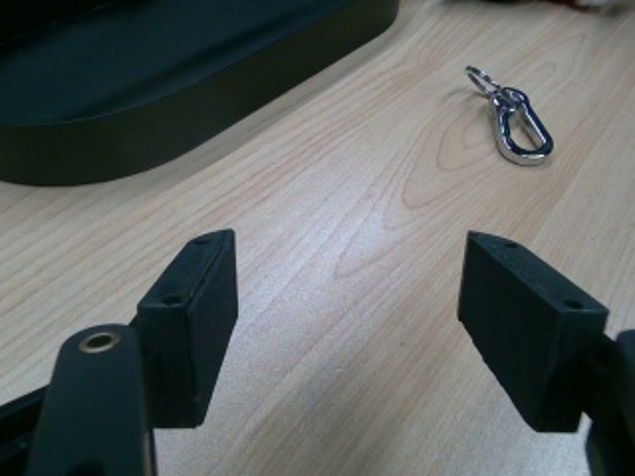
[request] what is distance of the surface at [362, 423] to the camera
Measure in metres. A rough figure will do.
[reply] It's about 0.12 m away.
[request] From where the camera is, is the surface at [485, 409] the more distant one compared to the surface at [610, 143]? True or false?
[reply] False.
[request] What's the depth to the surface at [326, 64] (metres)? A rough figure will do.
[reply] Approximately 0.24 m.
